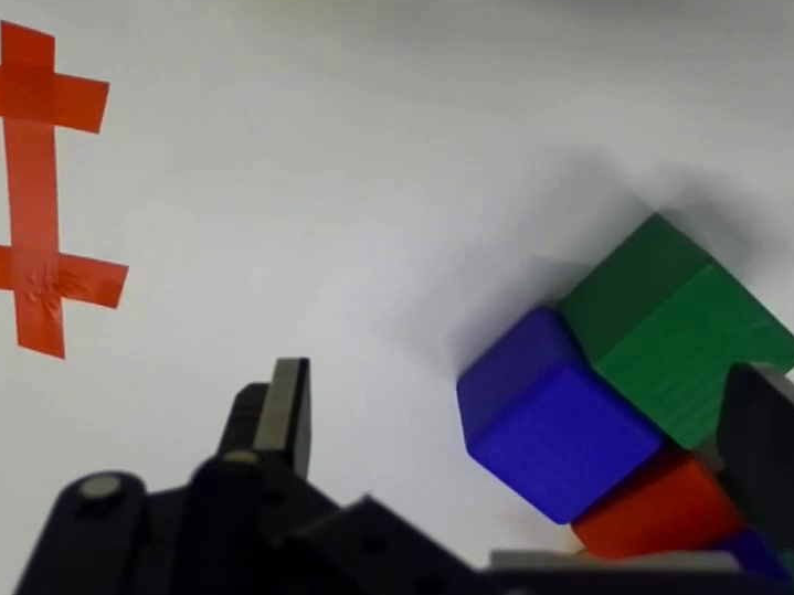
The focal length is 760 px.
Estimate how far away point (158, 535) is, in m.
0.108
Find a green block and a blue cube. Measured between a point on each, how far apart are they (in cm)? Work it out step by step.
Green block: at (668, 322), depth: about 23.5 cm
Blue cube: at (560, 438), depth: about 25.2 cm
Gap across the image: about 4.9 cm
Depth gap = 25.2 - 23.5 = 1.7 cm
Distance = sqrt(gap across the image^2 + depth gap^2) = sqrt(4.9^2 + 1.7^2) = 5.2 cm
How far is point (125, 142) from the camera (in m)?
0.270
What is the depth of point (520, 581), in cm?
8.4
